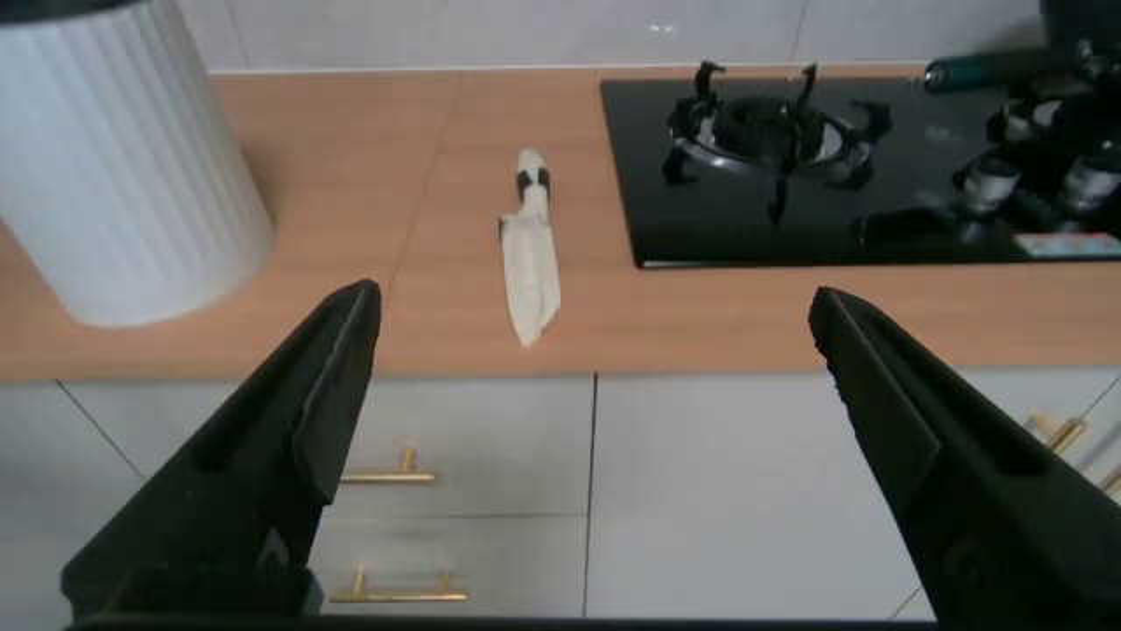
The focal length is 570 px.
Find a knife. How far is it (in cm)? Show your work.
Pixel: (531, 263)
Opposite edges: (503, 250), (553, 245)
Size in the image = sqrt((553 - 503)^2 + (250 - 245)^2) = 50 px
Actual size: about 4.2 cm
Distance from the camera = focal length * actual size / size in the image = 570 * 4.2 / 50 = 47.9 cm
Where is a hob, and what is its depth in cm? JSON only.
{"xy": [824, 176], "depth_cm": 58.6}
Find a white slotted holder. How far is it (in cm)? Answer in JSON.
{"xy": [121, 167], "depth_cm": 34.9}
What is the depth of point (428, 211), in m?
0.54
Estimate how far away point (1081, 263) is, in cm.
47.4
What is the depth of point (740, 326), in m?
0.42
